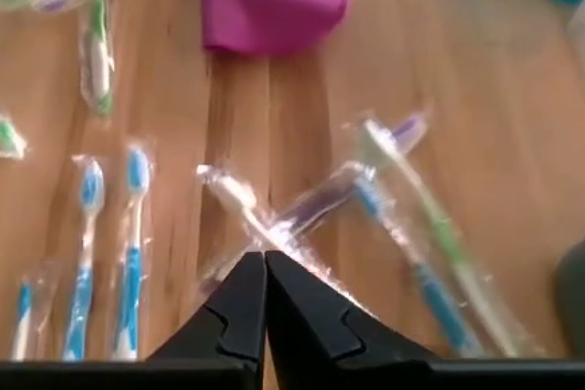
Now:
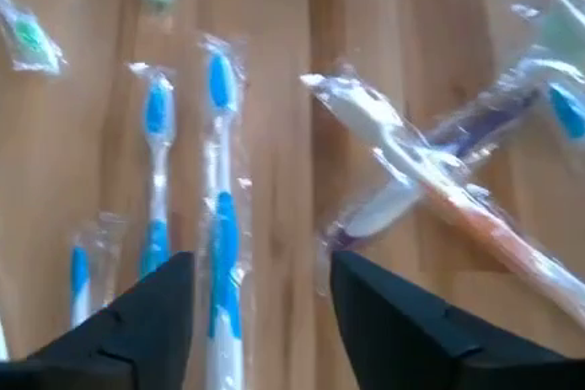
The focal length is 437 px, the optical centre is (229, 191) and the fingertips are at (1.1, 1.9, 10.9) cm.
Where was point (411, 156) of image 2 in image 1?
[263, 225]
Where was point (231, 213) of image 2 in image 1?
[137, 263]
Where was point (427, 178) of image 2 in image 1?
[273, 241]
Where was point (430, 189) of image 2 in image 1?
[274, 248]
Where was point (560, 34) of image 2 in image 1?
[365, 147]
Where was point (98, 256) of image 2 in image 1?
[39, 291]
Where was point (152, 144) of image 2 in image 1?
[85, 212]
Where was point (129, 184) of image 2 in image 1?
[66, 240]
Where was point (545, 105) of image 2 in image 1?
[357, 193]
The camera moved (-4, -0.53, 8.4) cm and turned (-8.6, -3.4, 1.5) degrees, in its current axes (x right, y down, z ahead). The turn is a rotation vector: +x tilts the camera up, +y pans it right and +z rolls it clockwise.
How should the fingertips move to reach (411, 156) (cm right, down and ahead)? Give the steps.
Match in image 1: (263, 225)
Lens distortion: small
With the camera's turn undone = (263, 225) rotated by (8.6, 3.4, -1.5) degrees = (289, 158)
Parallax in x = 289 − 411 = -122 px
Pixels from centre = 289 − 229 = 60 px
Depth = (focal length × move right − pixels from centre × move ahead) ÷ parallax = (437 × (-4) − 60 × 8.4) ÷ (-122) = (-1748 − 504) ÷ (-122) = -2252 ÷ (-122) = 18.5 cm
Right of the camera = (x − centre x) × depth ÷ focal length = (411 − 229) × 18.5 ÷ 437 = 7.7 cm
Down from the camera = (y − centre y) × depth ÷ focal length = (156 − 191) × 18.5 ÷ 437 = -1.5 cm
Offset = (right, down, depth) − fingertips = (7.7, -1.5, 18.5) − (1.1, 1.9, 10.9) = (6.6, -3.4, 7.6) cm
Between the fingers? no
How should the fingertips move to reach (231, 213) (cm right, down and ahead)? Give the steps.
Match in image 1: (137, 263)
Lens distortion: small
With the camera's turn undone = (137, 263) rotated by (8.6, 3.4, -1.5) degrees = (166, 198)
Parallax in x = 166 − 231 = -65 px
Pixels from centre = 166 − 229 = -63 px
Depth = (focal length × move right − pixels from centre × move ahead) ÷ parallax = (437 × (-4) − (-63) × 8.4) ÷ (-65) = (-1748 − (-529.2)) ÷ (-65) = -1218.8 ÷ (-65) = 18.8 cm
Right of the camera = (x − centre x) × depth ÷ focal length = (231 − 229) × 18.8 ÷ 437 = 0.1 cm
Down from the camera = (y − centre y) × depth ÷ focal length = (213 − 191) × 18.8 ÷ 437 = 0.9 cm
Offset = (right, down, depth) − fingertips = (0.1, 0.9, 18.8) − (1.1, 1.9, 10.9) = (-1.0, -1.0, 7.9) cm
Between the fingers? no
